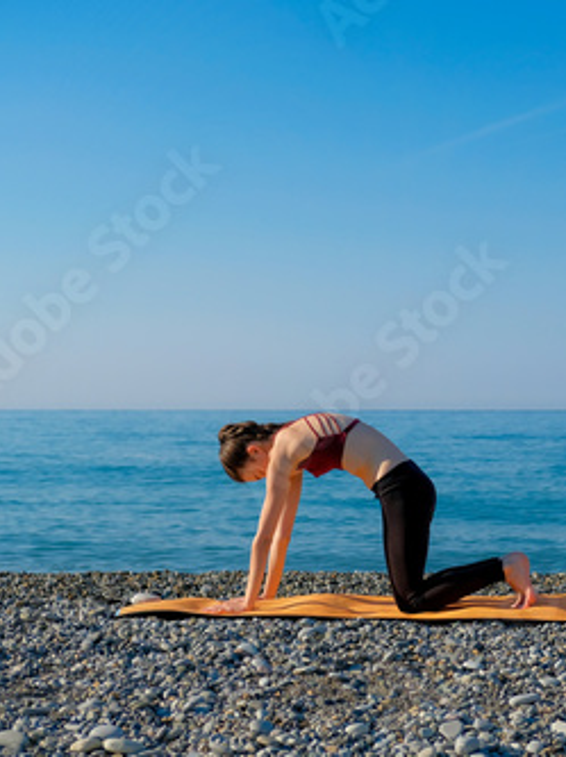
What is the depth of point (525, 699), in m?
4.301
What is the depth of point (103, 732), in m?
3.900
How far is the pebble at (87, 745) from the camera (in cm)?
382.0
